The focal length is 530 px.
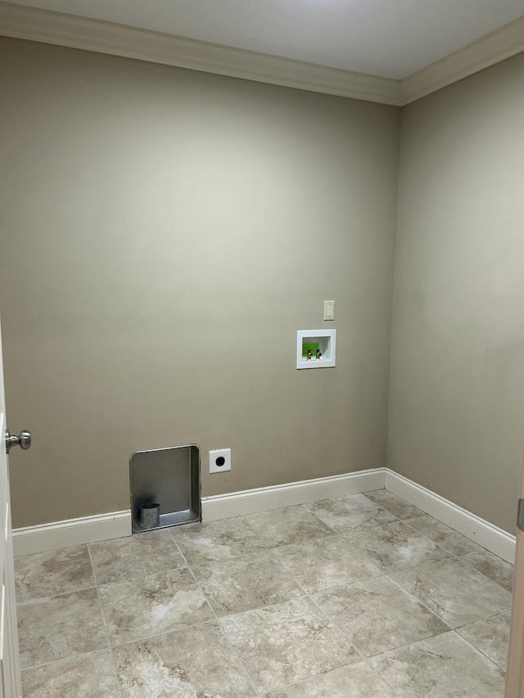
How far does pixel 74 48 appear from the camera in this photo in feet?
7.63

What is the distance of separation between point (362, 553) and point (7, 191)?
7.63 ft

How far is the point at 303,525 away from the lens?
2.83 metres

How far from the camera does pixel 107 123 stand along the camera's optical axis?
2428 millimetres

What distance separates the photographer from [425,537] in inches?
106

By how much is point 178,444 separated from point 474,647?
62.8 inches

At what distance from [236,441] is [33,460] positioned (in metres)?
1.03

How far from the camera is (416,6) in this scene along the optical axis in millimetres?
2113

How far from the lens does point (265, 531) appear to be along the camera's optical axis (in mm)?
2764

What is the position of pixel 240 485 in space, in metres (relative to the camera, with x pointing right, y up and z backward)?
(-0.12, -0.76, -2.94)

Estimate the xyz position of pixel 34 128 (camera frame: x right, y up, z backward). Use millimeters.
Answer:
(-995, 965, -2305)

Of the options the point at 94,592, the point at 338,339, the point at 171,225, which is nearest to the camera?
the point at 94,592

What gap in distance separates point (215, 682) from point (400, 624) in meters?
0.75

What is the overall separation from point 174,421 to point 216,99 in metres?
1.64

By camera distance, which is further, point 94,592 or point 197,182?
point 197,182

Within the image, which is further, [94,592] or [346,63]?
[346,63]

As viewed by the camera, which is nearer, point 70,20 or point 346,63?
point 70,20

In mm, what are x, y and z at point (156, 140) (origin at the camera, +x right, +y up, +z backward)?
(-505, 1002, -2525)

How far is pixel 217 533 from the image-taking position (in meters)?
2.74

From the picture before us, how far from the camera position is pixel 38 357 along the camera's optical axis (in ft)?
7.97

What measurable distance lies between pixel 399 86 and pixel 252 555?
104 inches

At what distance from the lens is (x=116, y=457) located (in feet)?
8.67

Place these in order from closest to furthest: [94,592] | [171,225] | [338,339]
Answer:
[94,592]
[171,225]
[338,339]
